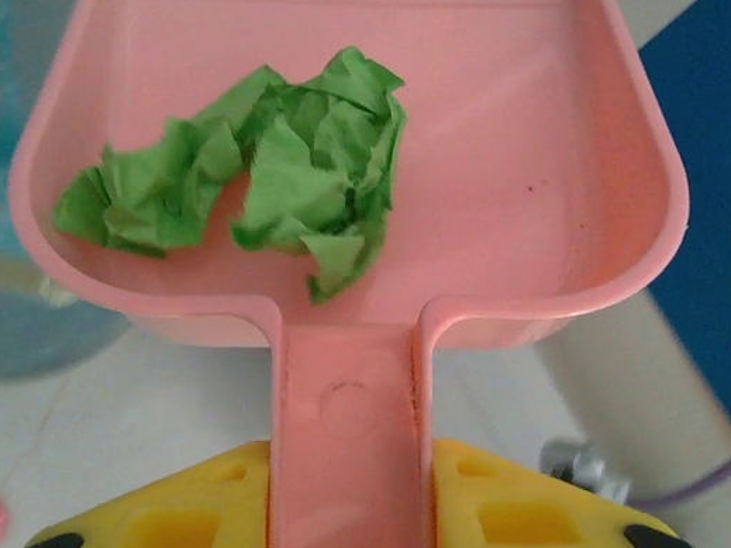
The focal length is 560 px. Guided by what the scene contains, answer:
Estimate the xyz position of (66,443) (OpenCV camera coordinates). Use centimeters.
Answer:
(-22.2, 12.6, 40.2)

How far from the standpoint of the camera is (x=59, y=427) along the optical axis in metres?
0.404

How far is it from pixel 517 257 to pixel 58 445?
392 mm

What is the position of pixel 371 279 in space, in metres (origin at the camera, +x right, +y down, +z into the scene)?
(0.001, 0.001, 0.137)

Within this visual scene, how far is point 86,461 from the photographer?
0.404 meters

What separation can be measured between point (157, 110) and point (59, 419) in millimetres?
347

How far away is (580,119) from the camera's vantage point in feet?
0.498

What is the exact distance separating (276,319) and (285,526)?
0.031m

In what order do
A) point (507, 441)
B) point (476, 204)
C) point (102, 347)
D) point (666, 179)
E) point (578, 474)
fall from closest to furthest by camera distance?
point (666, 179), point (476, 204), point (578, 474), point (102, 347), point (507, 441)

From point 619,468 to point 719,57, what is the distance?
48.9 cm

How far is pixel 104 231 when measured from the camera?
12.2 cm

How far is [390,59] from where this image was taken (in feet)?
0.517

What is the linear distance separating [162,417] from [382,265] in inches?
14.49

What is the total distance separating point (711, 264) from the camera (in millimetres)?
578

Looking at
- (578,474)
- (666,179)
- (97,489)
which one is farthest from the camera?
(97,489)

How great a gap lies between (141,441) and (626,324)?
0.540m

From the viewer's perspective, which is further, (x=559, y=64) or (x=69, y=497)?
(x=69, y=497)

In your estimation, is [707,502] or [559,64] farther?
[707,502]

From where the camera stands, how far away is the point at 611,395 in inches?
27.45

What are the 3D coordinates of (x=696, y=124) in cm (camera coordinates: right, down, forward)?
(32.9, -14.9, 55.8)

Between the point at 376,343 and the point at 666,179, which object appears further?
the point at 666,179

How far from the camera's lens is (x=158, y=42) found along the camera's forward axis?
0.506 ft

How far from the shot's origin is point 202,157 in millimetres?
126
